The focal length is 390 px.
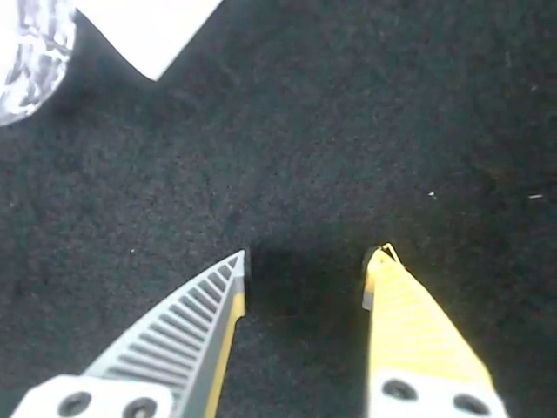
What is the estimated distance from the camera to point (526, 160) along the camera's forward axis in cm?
14.1

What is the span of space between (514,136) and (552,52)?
0.096 ft

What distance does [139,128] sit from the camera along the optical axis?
153 millimetres

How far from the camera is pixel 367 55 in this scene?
138mm

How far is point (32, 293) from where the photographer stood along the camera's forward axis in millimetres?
173

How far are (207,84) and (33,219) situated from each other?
9.3 centimetres

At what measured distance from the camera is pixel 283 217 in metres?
0.15

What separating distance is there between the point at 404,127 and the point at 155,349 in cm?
11.0

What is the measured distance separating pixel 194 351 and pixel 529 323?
0.443 feet

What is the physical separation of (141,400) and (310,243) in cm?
9.4

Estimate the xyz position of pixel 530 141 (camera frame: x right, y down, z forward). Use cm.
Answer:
(8.9, -2.4, 13.9)

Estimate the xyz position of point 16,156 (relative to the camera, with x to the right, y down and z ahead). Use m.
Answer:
(-0.106, -0.022, 0.160)

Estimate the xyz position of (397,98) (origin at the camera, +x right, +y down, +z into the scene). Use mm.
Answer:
(43, -40, 141)

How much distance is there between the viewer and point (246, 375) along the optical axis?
6.79 inches

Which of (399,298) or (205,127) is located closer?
(399,298)

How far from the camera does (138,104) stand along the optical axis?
151 millimetres

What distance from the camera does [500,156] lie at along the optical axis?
14.1 centimetres

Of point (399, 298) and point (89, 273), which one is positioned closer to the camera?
point (399, 298)

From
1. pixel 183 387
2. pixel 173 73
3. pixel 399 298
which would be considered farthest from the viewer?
pixel 173 73

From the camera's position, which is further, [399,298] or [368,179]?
[368,179]

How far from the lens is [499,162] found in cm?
14.2

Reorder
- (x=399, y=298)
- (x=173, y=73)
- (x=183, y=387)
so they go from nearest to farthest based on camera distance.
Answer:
1. (x=183, y=387)
2. (x=399, y=298)
3. (x=173, y=73)

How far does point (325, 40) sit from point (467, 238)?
90mm
